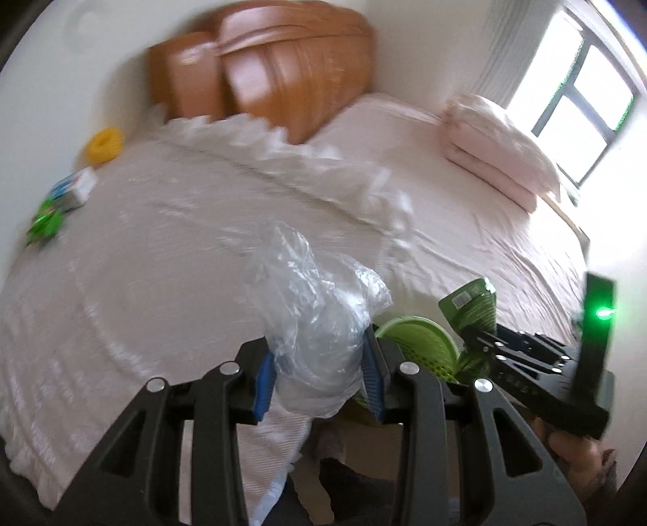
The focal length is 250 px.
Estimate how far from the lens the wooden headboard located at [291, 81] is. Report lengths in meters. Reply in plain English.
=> Around 0.615m.
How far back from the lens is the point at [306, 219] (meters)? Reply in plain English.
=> 0.295m from the camera.
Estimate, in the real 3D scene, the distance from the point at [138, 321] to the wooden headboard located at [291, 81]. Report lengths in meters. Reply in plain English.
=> Close to 0.752m.
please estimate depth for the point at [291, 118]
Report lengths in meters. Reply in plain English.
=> 0.713m.
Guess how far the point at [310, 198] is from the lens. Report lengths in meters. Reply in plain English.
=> It's roughly 0.311m from the lens.
